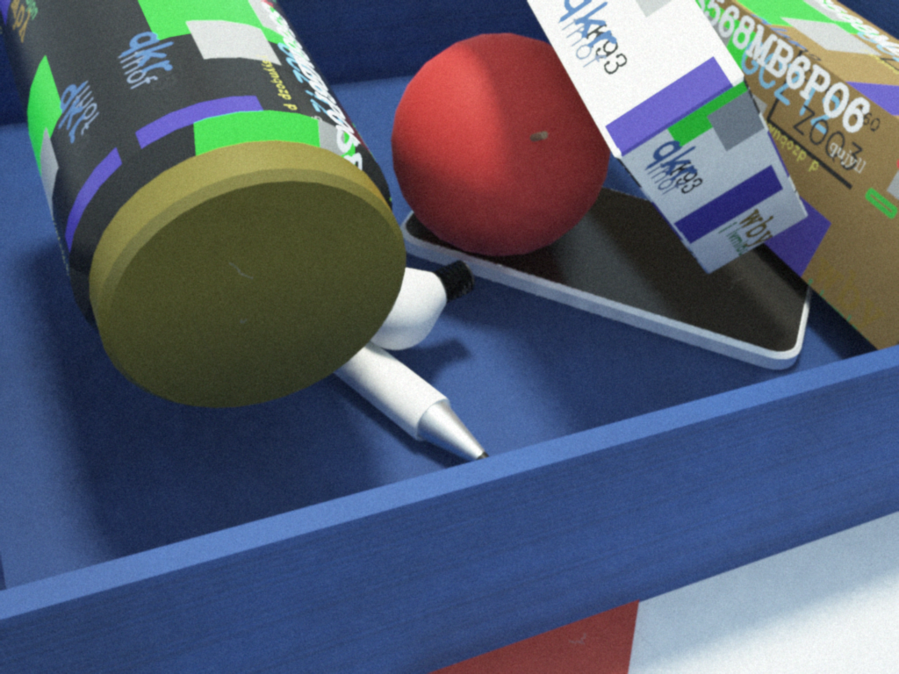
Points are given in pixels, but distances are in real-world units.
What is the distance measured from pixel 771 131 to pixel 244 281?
0.233 meters

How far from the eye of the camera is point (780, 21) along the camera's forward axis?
0.405 m

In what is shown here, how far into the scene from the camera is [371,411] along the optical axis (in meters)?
0.337

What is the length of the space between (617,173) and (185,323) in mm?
258

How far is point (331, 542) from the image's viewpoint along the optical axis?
0.709 feet

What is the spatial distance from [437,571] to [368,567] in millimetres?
20

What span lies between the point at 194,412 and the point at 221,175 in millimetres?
119

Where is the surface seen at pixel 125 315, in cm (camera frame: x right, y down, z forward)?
(-7.4, -0.5, 24.1)

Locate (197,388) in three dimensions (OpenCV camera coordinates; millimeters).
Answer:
(-64, 13, 268)

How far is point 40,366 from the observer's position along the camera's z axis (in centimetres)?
33.7

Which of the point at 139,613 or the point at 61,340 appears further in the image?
the point at 61,340

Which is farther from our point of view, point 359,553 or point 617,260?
point 617,260

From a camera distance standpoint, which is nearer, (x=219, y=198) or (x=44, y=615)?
(x=44, y=615)

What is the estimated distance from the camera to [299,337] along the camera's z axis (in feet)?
0.886

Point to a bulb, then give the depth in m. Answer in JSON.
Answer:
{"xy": [423, 304], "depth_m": 0.329}

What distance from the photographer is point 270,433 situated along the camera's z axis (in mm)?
325

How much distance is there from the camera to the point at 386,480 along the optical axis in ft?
1.038

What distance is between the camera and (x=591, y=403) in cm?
35.0
